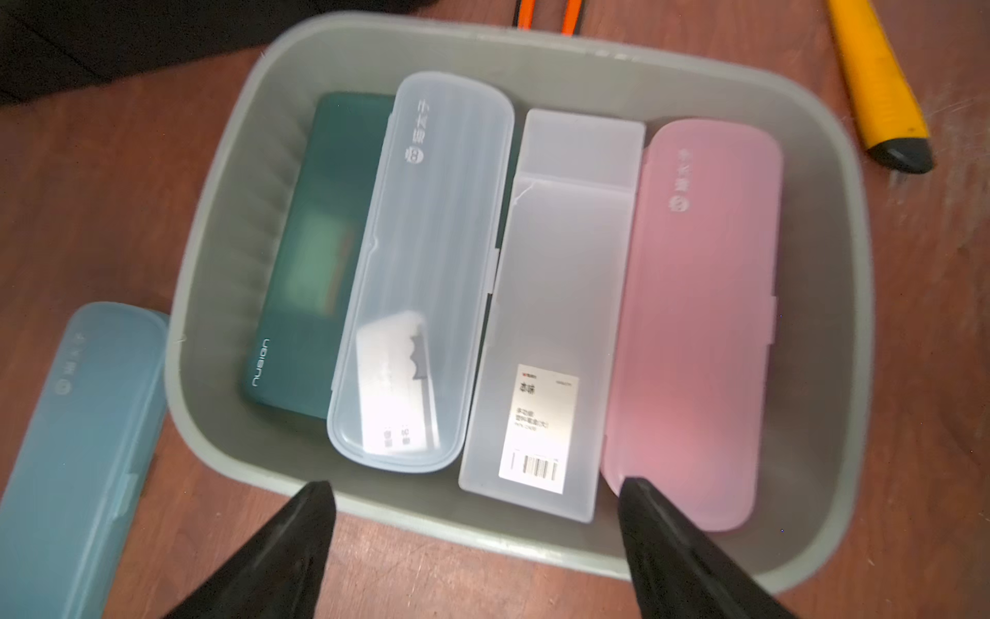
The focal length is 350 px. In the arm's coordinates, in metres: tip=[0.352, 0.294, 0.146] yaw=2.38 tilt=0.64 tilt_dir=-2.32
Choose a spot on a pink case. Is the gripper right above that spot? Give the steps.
Pink case: at (696, 319)
Spot straight below the gripper: (485, 439)
Error right in the image ≈ 0.120 m
Error up in the image ≈ 0.063 m
Image right, in the arm's axes = (cos(yaw), sin(yaw)) = (cos(2.38), sin(2.38)) = (-0.724, 0.690)
Image up, in the arm's axes = (-sin(yaw), cos(yaw)) = (-0.690, -0.724)
Move = error right × image right + error up × image up = 0.120 × (-0.724, 0.690) + 0.063 × (-0.690, -0.724) = (-0.130, 0.037) m
Target = tip + move = (0.352, 0.294) + (-0.130, 0.037) = (0.222, 0.331) m
Distance to move = √((-0.130)² + 0.037²) = 0.135 m
Lined up (within 0.02 m)? 0.135 ≥ 0.02, so no
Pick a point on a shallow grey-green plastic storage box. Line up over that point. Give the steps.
Shallow grey-green plastic storage box: at (342, 52)
Spot straight below the gripper: (485, 439)
Error right in the image ≈ -0.096 m
Error up in the image ≈ 0.225 m
Image right, in the arm's axes = (cos(yaw), sin(yaw)) = (cos(2.38), sin(2.38)) = (-0.724, 0.690)
Image up, in the arm's axes = (-sin(yaw), cos(yaw)) = (-0.690, -0.724)
Move = error right × image right + error up × image up = -0.096 × (-0.724, 0.690) + 0.225 × (-0.690, -0.724) = (-0.086, -0.229) m
Target = tip + move = (0.352, 0.294) + (-0.086, -0.229) = (0.266, 0.065) m
Distance to move = √((-0.086)² + (-0.229)²) = 0.245 m
Already lined up (within 0.02 m)? 0.245 ≥ 0.02, so no
